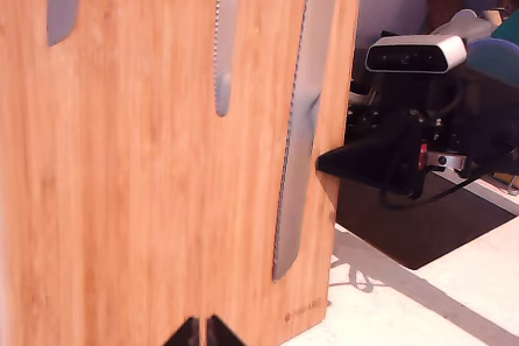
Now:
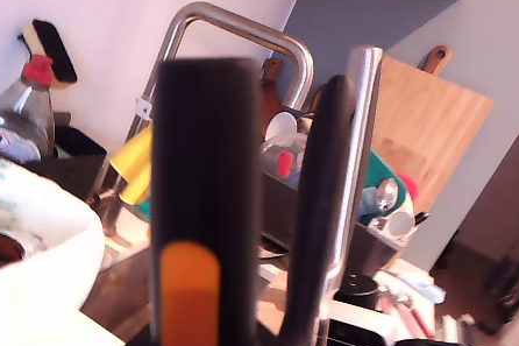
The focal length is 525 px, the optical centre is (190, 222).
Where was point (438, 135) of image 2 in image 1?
out of view
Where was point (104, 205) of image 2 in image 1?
hidden
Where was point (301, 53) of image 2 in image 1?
out of view
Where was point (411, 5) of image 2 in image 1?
out of view
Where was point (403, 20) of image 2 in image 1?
out of view
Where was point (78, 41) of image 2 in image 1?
out of view
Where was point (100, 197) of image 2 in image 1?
hidden
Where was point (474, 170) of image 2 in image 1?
out of view
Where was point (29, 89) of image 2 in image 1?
out of view
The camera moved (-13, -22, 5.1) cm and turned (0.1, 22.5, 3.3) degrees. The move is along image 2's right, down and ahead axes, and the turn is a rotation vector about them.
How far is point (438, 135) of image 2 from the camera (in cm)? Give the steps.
In image 1: out of view, so can't triangulate
Depth ≈ 118.3 cm
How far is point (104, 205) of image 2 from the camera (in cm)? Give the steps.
In image 1: hidden, so can't triangulate
Depth ≈ 80.7 cm
